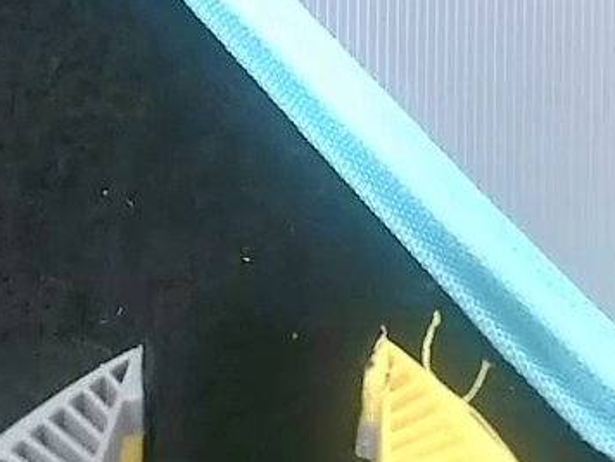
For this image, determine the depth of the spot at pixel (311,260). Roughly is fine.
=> 0.17 m
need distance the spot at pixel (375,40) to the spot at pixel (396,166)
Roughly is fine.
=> 0.04 m
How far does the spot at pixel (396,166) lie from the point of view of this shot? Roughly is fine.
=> 0.15 m
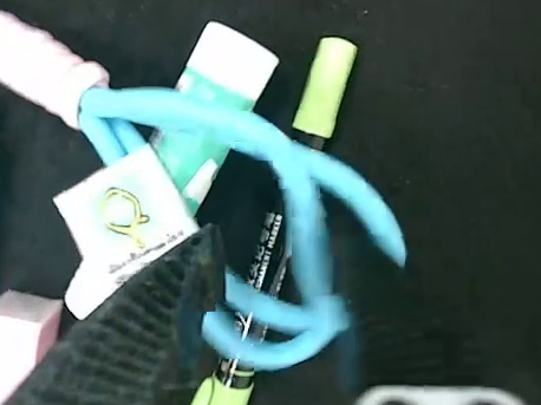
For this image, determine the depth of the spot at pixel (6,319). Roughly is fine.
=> 0.14 m
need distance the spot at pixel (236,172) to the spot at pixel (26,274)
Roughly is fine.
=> 0.07 m
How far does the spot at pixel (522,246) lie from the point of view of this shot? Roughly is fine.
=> 0.17 m
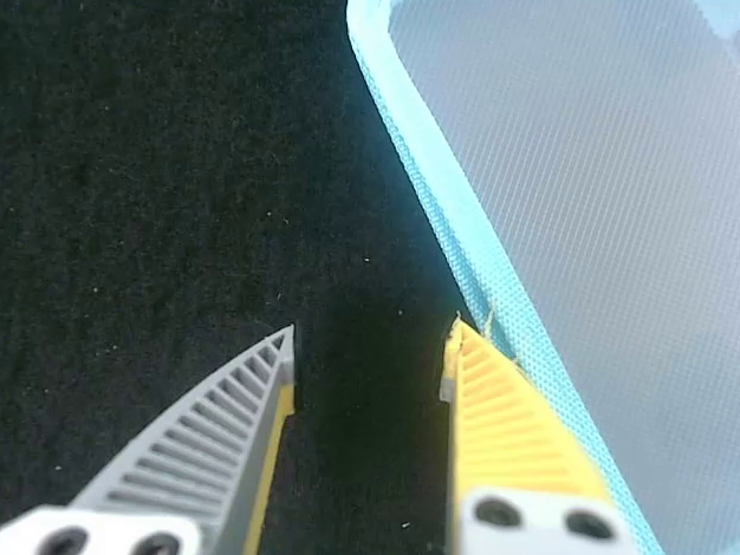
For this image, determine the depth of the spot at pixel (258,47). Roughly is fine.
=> 0.17 m
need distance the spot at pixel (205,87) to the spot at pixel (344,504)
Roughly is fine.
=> 0.13 m
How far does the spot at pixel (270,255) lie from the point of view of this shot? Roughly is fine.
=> 0.16 m
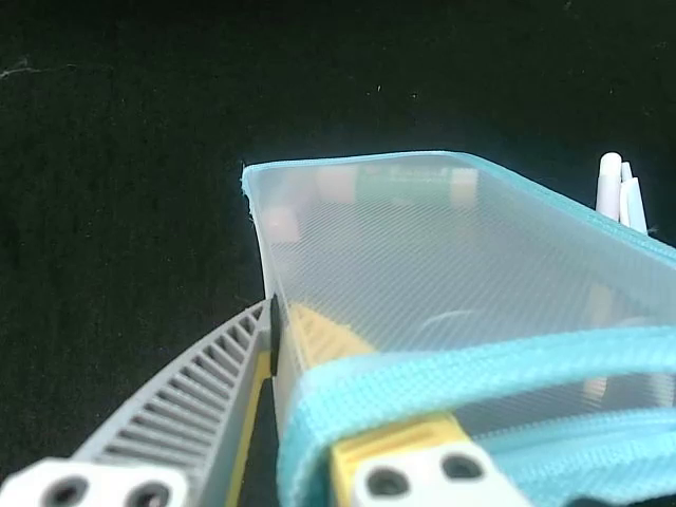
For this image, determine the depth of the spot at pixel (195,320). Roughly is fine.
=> 0.31 m
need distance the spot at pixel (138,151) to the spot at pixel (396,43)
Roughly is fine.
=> 0.20 m
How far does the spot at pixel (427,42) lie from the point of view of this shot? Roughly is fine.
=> 0.35 m
